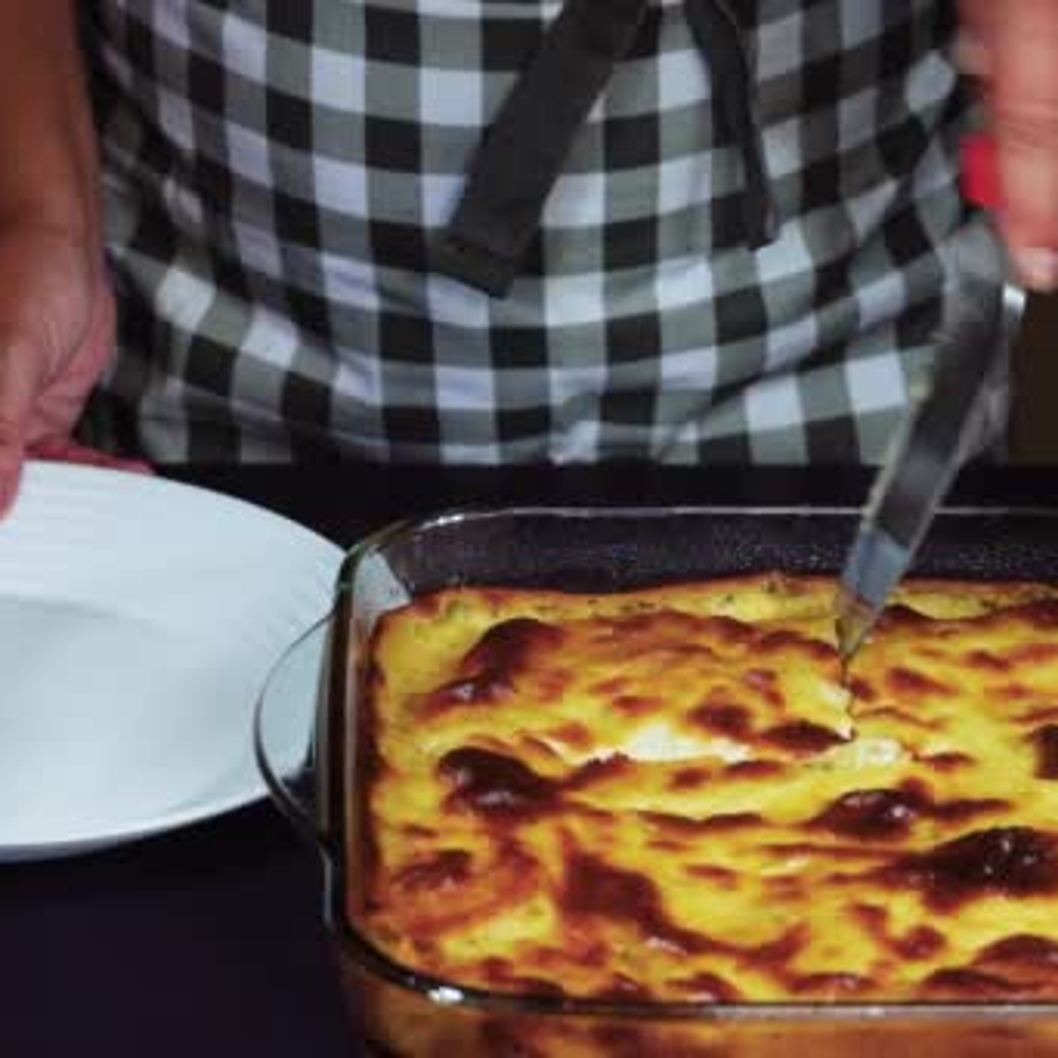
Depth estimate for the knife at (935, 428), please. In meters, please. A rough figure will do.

1.16 meters

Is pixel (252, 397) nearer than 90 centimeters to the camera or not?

no

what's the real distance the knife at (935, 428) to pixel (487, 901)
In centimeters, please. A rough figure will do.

21 centimeters

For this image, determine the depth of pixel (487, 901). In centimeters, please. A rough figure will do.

114 centimeters

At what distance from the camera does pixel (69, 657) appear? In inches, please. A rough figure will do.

54 inches

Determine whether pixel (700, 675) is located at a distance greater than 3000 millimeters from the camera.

no

